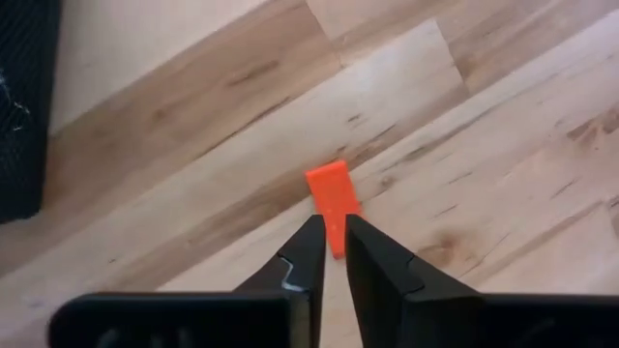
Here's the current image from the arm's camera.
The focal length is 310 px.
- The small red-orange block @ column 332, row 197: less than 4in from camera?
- nope
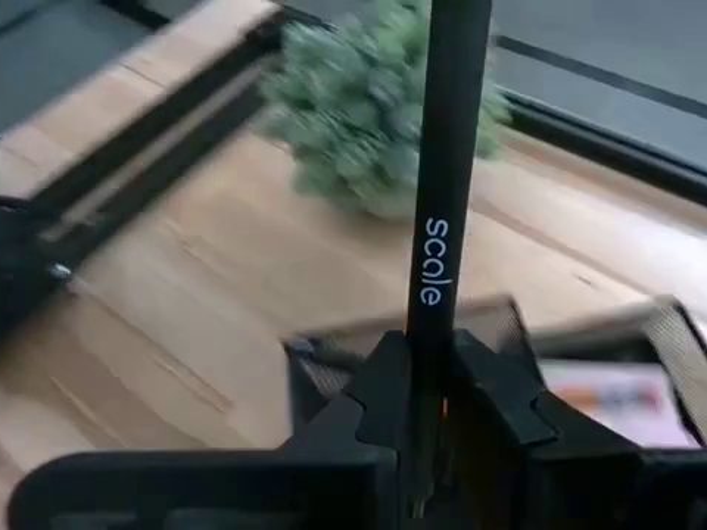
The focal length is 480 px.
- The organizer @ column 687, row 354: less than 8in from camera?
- nope
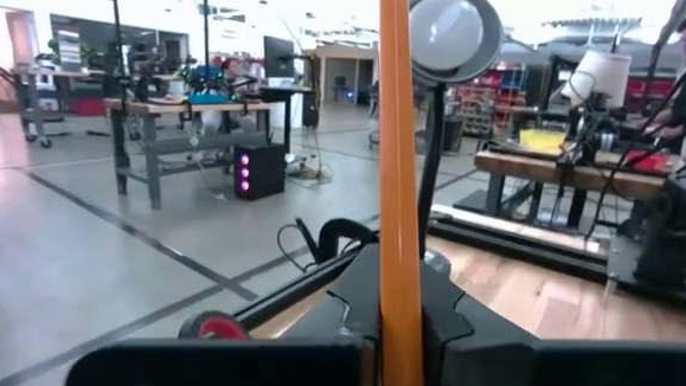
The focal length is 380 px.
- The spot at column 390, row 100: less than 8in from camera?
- yep
